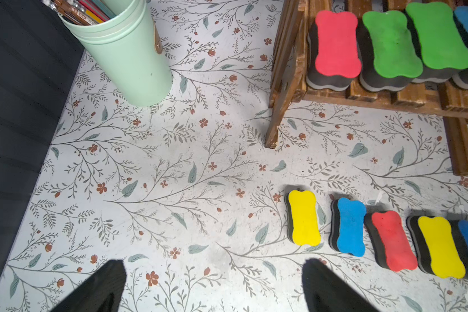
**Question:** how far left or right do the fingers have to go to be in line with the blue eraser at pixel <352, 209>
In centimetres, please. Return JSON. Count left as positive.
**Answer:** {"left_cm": -20.1}

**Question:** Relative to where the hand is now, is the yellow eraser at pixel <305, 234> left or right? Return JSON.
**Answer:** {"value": "right"}

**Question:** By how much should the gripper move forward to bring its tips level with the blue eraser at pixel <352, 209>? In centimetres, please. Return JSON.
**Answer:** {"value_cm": 14.8}

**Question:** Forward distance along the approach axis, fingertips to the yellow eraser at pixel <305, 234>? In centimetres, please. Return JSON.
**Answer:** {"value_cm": 12.9}

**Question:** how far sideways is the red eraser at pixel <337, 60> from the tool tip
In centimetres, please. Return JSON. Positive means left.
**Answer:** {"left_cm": -10.9}

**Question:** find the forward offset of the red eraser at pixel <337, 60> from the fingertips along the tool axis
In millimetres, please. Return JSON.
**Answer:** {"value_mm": 119}

